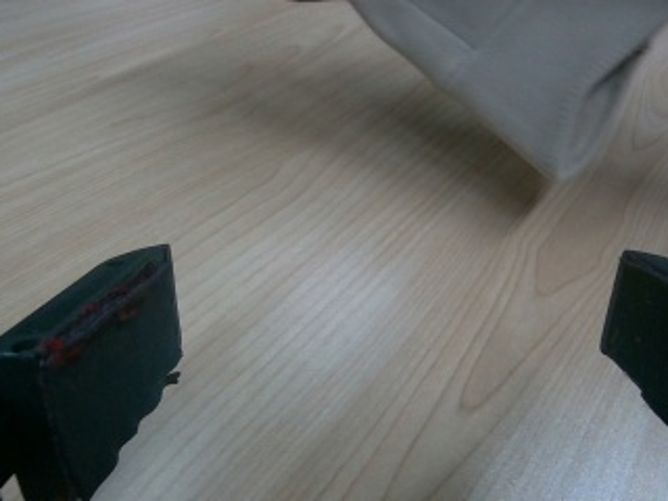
Q: What's the camera depth reading for point x=335, y=232? Tell me briefly.
A: It's roughly 0.193 m from the lens.
Q: Would point x=318, y=326 be more than 0.22 m from the camera in this shot?
A: Nope.
Q: Of the two, point x=67, y=157 and point x=593, y=270, which one is farther back? Tell me briefly.
A: That's point x=67, y=157.
